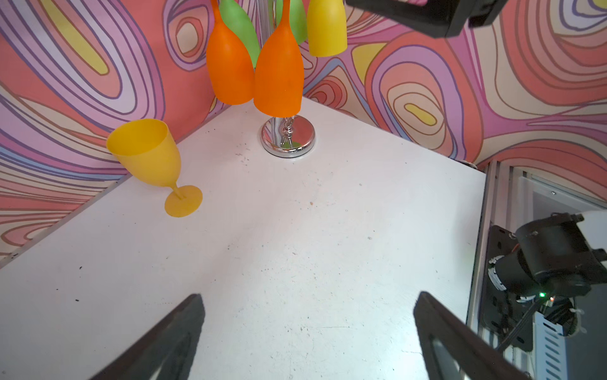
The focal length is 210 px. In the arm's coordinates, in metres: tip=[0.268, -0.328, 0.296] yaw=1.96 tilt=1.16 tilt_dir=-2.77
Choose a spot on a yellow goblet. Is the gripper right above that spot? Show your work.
Yellow goblet: at (140, 143)
Where the gripper would land: (297, 356)
Gap right in the picture ≈ -0.266 m
Gap up in the picture ≈ 0.263 m
Picture right, in the arm's axes = (cos(yaw), sin(yaw)) = (cos(1.96), sin(1.96)) = (-0.379, 0.925)
Picture up, in the arm's axes = (-sin(yaw), cos(yaw)) = (-0.925, -0.379)
Move = gap right · picture right + gap up · picture up = -0.266 · (-0.379, 0.925) + 0.263 · (-0.925, -0.379) = (-0.142, -0.346) m
Goal = tip + move = (0.268, -0.328) + (-0.142, -0.346) = (0.126, -0.674) m
Length of the move = √((-0.142)² + (-0.346)²) = 0.374 m
Lined up (within 0.02 m)? 0.374 ≥ 0.02, so no
